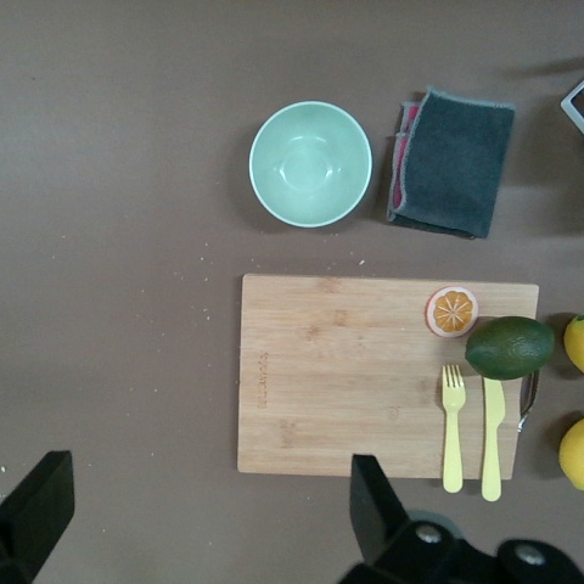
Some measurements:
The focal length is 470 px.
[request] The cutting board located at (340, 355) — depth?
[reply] Roughly 0.534 metres.
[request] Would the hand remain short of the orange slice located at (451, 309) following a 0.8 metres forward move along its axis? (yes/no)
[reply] no
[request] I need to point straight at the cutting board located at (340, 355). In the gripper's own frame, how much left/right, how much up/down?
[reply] You'd move 0.119 metres to the right and 0.053 metres down.
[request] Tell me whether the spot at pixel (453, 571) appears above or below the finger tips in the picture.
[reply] The spot at pixel (453, 571) appears below the finger tips in the picture.
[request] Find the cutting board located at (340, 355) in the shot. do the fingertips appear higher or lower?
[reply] The fingertips are lower in the shot.
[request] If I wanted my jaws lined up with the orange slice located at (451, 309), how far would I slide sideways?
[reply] Estimate: 0.239 metres to the right.
